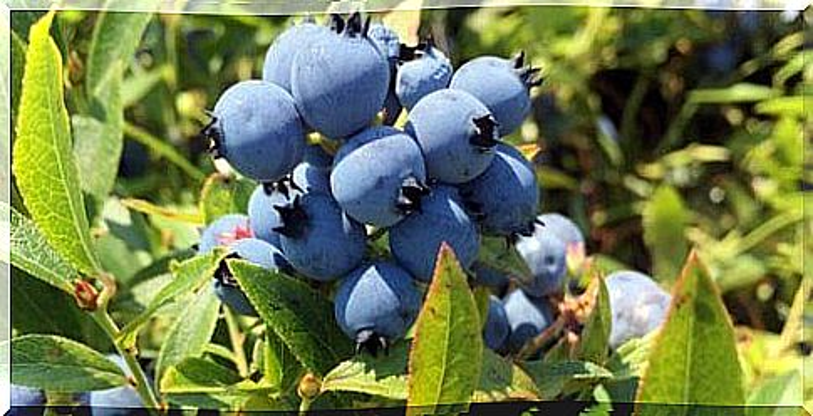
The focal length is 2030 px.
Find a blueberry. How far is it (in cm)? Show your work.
Pixel: (341, 81)
Endpoints: (327, 136), (357, 14)
Size in the image = sqrt((357 - 327)^2 + (136 - 14)^2) = 126 px
Actual size ≈ 1.2 cm
Depth = focal length * actual size / size in the image = 2030 * 1.2 / 126 = 19.3 cm
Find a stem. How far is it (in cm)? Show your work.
Pixel: (128, 361)
Endpoints: (99, 309), (156, 413)
Size in the image = sqrt((156 - 99)^2 + (413 - 309)^2) = 119 px
Actual size ≈ 1.2 cm
Depth = focal length * actual size / size in the image = 2030 * 1.2 / 119 = 20.5 cm
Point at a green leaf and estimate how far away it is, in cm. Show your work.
Pixel: (51, 153)
Endpoints: (34, 26), (81, 270)
Size in the image = sqrt((81 - 34)^2 + (270 - 26)^2) = 248 px
Actual size ≈ 2.4 cm
Depth = focal length * actual size / size in the image = 2030 * 2.4 / 248 = 19.6 cm
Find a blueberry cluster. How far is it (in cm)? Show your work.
Pixel: (384, 175)
Endpoints: (220, 101), (582, 255)
Size in the image = sqrt((582 - 220)^2 + (255 - 101)^2) = 393 px
Actual size ≈ 3.8 cm
Depth = focal length * actual size / size in the image = 2030 * 3.8 / 393 = 19.6 cm
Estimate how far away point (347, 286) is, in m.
0.198
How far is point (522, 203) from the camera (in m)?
0.200
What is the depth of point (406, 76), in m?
0.199
